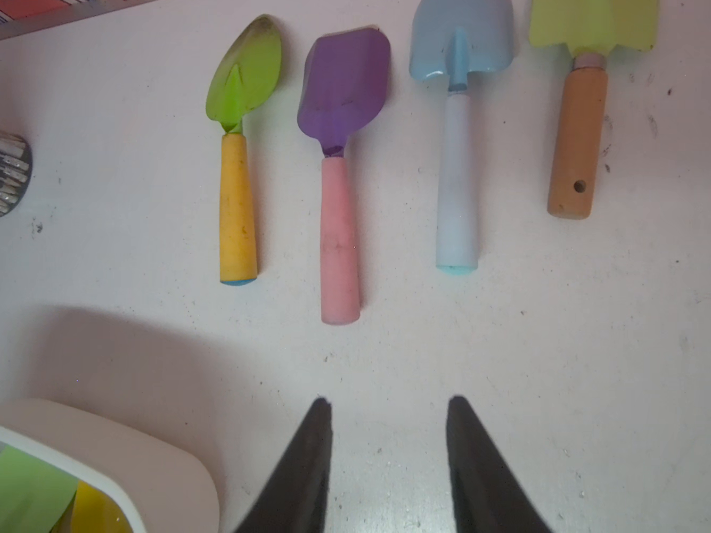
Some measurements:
**If a laser pointer's dot moved from the purple shovel at [349, 58] to the yellow-green shovel at [242, 85] on a screen displaying this picture, would it travel right or left?**
left

**Suppose the frame were flipped horizontally; would the purple shovel at [349, 58] then be rightward of the yellow-green shovel at [242, 85]?**
no

